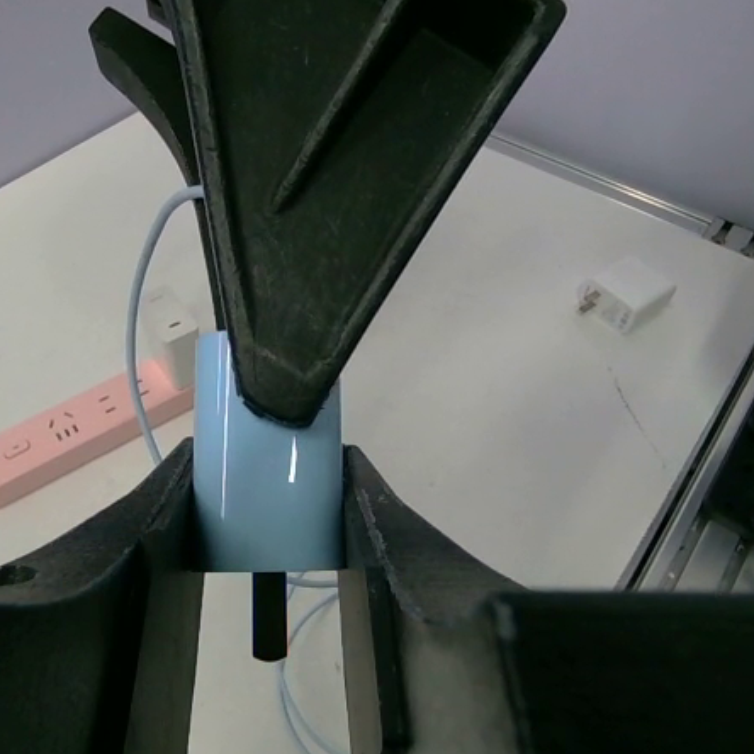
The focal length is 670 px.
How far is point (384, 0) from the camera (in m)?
0.114
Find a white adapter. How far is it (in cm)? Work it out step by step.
Pixel: (630, 289)
Edges: (605, 322), (644, 264)
Size in pixels = sqrt((644 - 605)^2 + (322 - 264)^2) = 70 px
Real size: about 6.3 cm
Distance = focal length * real size / size in pixels = 670 * 6.3 / 70 = 60.3 cm
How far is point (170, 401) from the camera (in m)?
0.511
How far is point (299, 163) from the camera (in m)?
0.111
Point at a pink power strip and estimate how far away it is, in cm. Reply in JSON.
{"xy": [72, 433], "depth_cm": 48.9}
